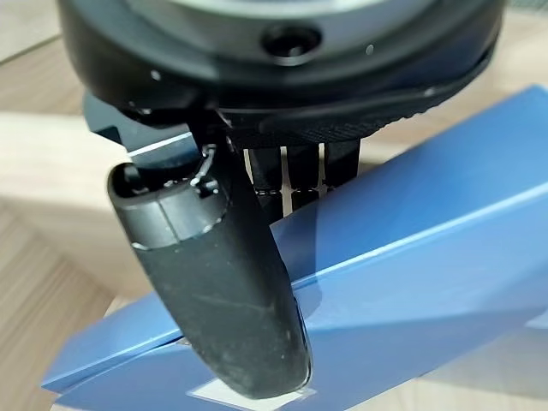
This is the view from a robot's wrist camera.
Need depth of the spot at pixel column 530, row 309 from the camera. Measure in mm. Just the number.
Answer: 92
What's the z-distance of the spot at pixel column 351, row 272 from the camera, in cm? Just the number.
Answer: 8.1
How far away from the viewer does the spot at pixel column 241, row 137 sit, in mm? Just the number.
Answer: 76
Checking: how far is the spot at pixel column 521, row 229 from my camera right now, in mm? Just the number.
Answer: 69
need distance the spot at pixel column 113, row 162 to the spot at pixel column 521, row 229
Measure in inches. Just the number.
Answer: 9.1
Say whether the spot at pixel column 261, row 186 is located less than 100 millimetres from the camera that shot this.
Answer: no
